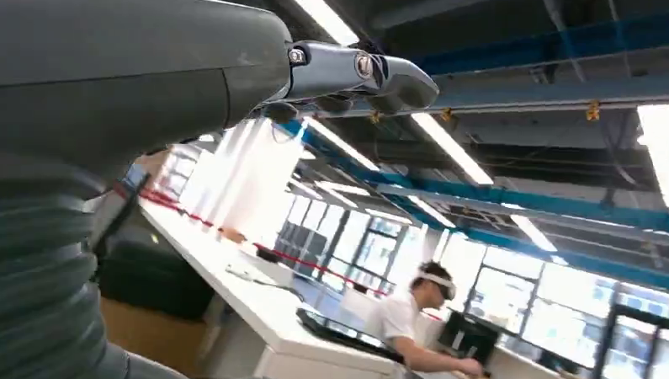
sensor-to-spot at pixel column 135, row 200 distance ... 111 cm.
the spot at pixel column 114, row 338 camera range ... 60 cm.
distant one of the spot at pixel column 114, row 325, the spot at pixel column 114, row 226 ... The spot at pixel column 114, row 226.
